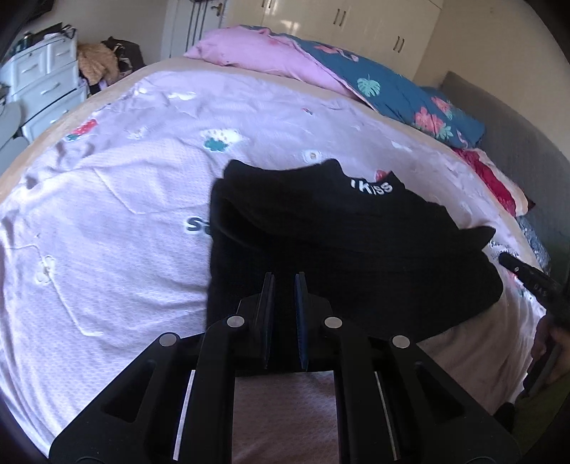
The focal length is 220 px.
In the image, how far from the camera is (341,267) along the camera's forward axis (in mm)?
199

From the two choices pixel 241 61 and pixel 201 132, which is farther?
pixel 241 61

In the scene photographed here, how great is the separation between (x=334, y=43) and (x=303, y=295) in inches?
109.55

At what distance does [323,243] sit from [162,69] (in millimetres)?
958

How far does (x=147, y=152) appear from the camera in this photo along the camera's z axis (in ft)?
0.78

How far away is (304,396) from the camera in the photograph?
4.94 inches

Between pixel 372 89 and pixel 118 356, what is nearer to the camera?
pixel 118 356

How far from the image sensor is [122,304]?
0.13 meters

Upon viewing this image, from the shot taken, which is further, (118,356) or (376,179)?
(376,179)

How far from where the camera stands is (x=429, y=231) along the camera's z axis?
282 mm

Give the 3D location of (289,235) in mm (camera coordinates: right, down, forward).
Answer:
(4, 7, 199)

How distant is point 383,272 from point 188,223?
20.4 cm

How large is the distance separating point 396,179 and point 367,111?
622 mm

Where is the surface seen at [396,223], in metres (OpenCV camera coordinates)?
(0.151, -0.005, 0.271)

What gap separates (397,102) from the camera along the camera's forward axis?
82.5 centimetres

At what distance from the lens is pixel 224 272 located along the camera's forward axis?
0.538 feet

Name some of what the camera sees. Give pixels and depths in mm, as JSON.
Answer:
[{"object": "pink strawberry-print bedspread", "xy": [106, 213], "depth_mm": 177}, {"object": "small black garment", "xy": [341, 243], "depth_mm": 216}]

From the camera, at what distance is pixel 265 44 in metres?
0.81
